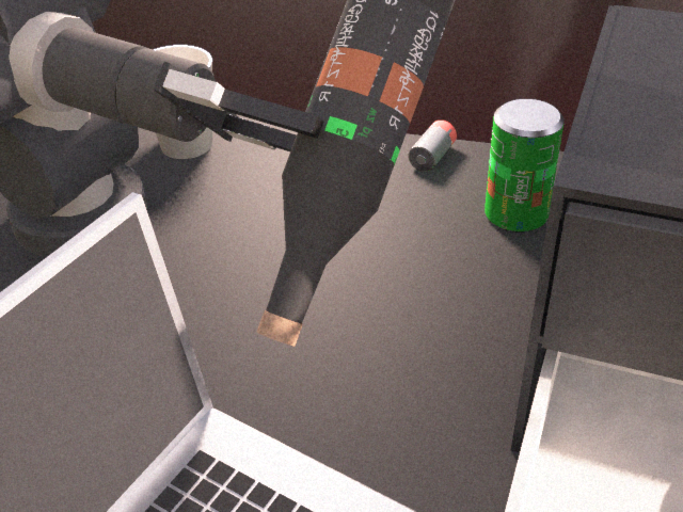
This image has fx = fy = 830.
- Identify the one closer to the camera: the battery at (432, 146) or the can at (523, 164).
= can
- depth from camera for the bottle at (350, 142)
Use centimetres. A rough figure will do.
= 58
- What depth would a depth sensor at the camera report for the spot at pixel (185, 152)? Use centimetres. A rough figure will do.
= 97
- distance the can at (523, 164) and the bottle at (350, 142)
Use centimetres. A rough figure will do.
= 27
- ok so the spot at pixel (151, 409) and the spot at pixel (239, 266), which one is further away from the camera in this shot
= spot at pixel (239, 266)
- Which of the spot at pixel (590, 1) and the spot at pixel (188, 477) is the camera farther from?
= spot at pixel (590, 1)
